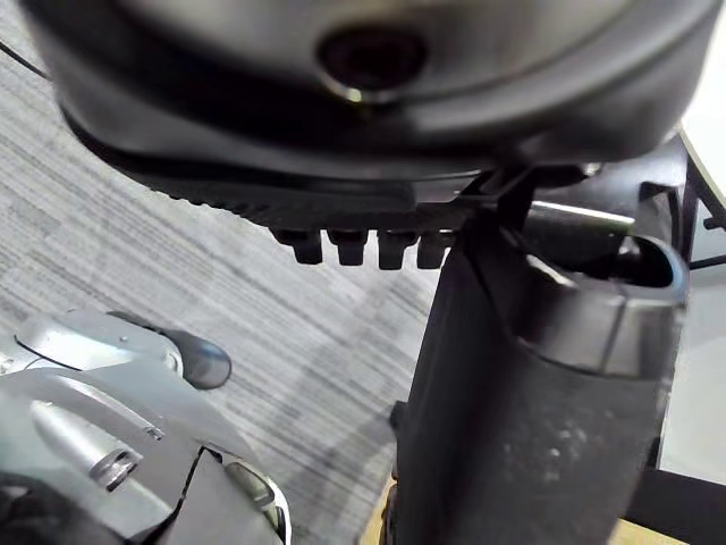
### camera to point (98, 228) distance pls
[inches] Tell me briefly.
Along the camera's viewing axis, point (98, 228) is 21.3 inches out.

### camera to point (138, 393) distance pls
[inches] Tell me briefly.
Along the camera's viewing axis, point (138, 393) is 7.9 inches out.

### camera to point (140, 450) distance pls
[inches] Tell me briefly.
Along the camera's viewing axis, point (140, 450) is 6.0 inches out.

